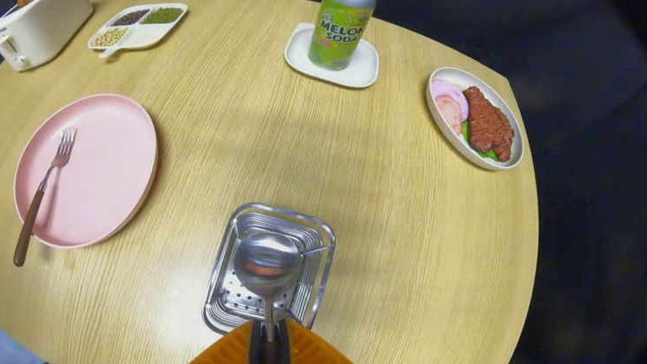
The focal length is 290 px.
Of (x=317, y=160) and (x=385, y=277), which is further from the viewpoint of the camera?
(x=317, y=160)

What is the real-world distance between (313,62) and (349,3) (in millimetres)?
133

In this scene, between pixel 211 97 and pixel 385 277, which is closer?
pixel 385 277

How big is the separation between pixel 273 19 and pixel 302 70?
6.48 inches

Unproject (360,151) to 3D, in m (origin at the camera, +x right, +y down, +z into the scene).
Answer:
(0.045, -0.042, 0.341)

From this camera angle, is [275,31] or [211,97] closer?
[211,97]

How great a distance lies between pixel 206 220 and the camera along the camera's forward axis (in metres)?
0.263

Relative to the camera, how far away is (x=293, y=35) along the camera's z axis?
1.272 feet

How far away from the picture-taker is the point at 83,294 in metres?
0.195

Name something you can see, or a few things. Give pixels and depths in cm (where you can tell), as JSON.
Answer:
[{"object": "fork", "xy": [34, 209], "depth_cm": 18.3}, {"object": "wire cutlery holder", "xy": [307, 227]}, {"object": "green soda bottle", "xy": [344, 17], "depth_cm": 27.8}, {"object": "pink plate", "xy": [97, 170], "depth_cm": 24.9}, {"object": "white toaster", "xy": [40, 23]}, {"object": "metal spoon", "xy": [267, 266]}]

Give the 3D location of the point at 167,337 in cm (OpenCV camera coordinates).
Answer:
(-14.4, 17.1, 20.6)

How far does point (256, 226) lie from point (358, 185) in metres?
0.128

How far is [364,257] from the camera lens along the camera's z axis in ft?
0.935

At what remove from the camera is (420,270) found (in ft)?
0.966

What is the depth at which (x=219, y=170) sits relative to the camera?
28.9 cm

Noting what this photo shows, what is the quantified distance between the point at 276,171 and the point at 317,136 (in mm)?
73

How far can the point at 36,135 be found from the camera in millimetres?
213

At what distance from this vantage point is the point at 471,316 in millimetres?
287
